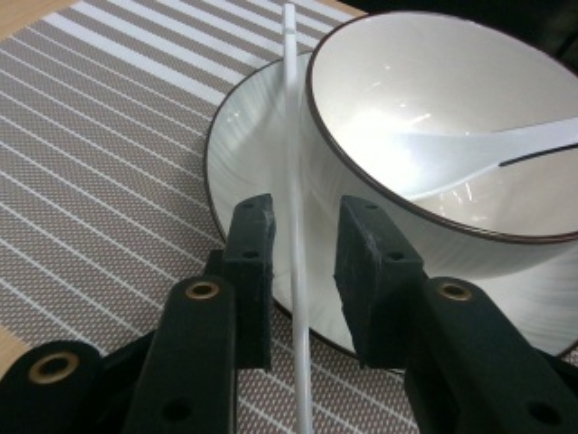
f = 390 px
Which of the surface at (130, 91) and the surface at (396, 324) is at the greater distance from the camera?
The surface at (130, 91).

Which of the surface at (242, 69) and the surface at (42, 275) is at the greater distance from the camera?
The surface at (242, 69).

Quick one: depth of the surface at (8, 353) (mm)?
138 mm.

For the log: distance between the surface at (42, 275) and the surface at (130, 91) (mm)?
119 mm.

